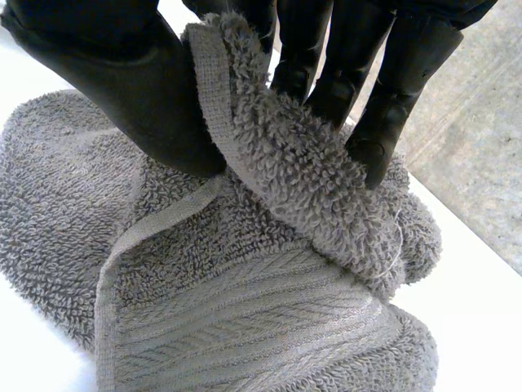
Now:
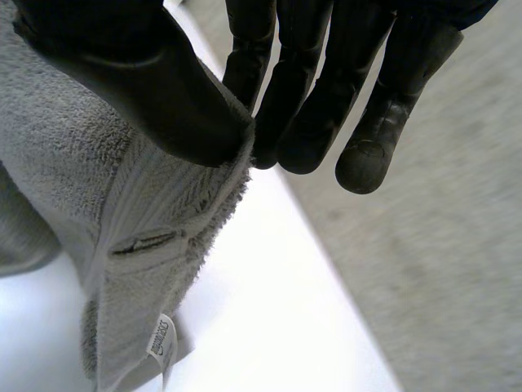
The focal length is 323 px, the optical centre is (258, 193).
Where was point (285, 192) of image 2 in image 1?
[436, 203]
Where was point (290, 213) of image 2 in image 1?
[455, 227]
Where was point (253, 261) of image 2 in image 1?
[442, 291]
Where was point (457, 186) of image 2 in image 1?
out of view
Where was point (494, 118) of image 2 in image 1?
out of view
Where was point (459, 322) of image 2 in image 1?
out of view
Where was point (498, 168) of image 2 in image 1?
out of view
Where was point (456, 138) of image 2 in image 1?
out of view
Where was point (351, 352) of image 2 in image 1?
out of view
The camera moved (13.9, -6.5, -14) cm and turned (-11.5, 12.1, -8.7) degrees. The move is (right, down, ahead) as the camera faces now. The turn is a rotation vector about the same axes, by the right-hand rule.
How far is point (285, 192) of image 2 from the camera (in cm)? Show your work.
In image 1: (436, 203)
Lens distortion: small
With the camera's turn undone = (436, 203) rotated by (11.5, -12.1, 8.7) degrees = (358, 160)
Parallax in x = 358 - 285 = 73 px
Pixels from centre = 358 - 258 = 100 px
Depth = (focal length * move right - pixels from centre * move ahead) / parallax = (323 * 13.9 - 100 * (-14)) / 73 = (4489.7 - (-1400)) / 73 = 5889.7 / 73 = 80.7 cm
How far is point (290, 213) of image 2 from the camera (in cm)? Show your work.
In image 1: (455, 227)
Lens distortion: small
With the camera's turn undone = (455, 227) rotated by (11.5, -12.1, 8.7) degrees = (368, 183)
Parallax in x = 368 - 290 = 78 px
Pixels from centre = 368 - 258 = 110 px
Depth = (focal length * move right - pixels from centre * move ahead) / parallax = (323 * 13.9 - 110 * (-14)) / 78 = (4489.7 - (-1540)) / 78 = 6029.7 / 78 = 77.3 cm
